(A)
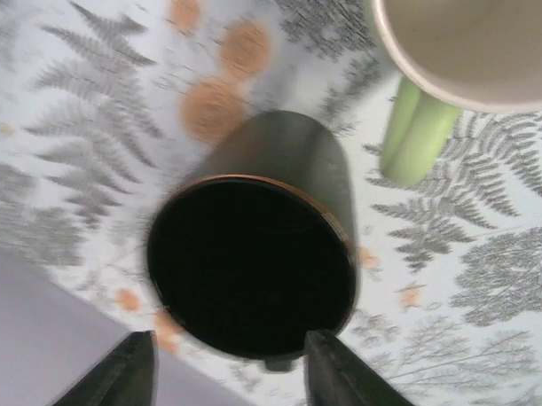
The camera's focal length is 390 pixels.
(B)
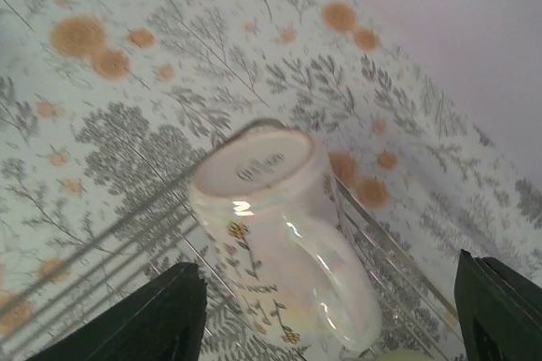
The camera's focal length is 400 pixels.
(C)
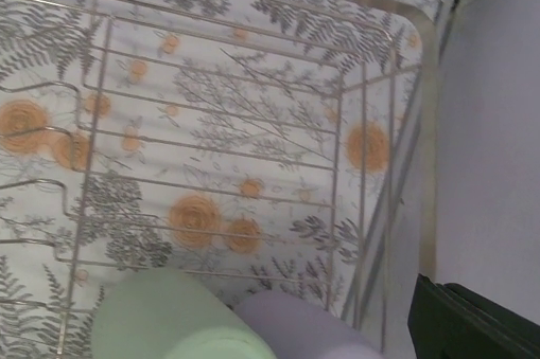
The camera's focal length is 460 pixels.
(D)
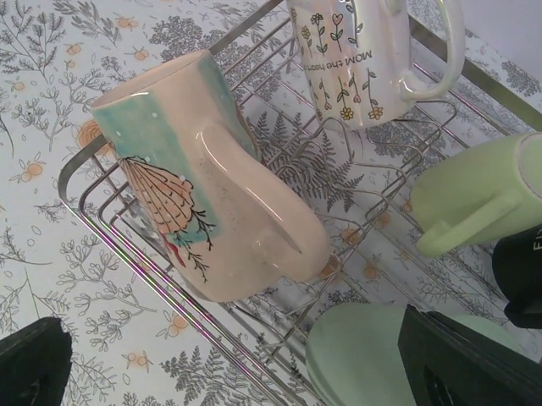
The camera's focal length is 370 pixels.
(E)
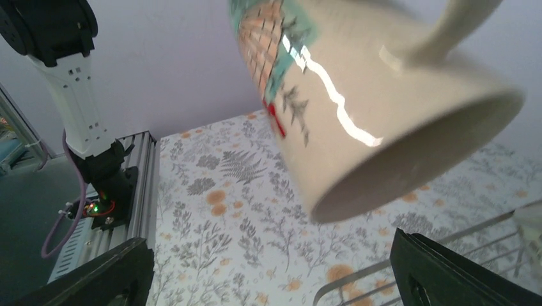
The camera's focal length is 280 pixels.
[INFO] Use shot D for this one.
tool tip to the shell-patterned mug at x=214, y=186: 111mm
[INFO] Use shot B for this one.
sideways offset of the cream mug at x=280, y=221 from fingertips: 32mm to the left
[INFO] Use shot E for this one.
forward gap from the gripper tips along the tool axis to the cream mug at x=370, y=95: 11mm
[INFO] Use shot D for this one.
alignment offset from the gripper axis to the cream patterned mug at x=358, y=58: 84mm to the right and 55mm up
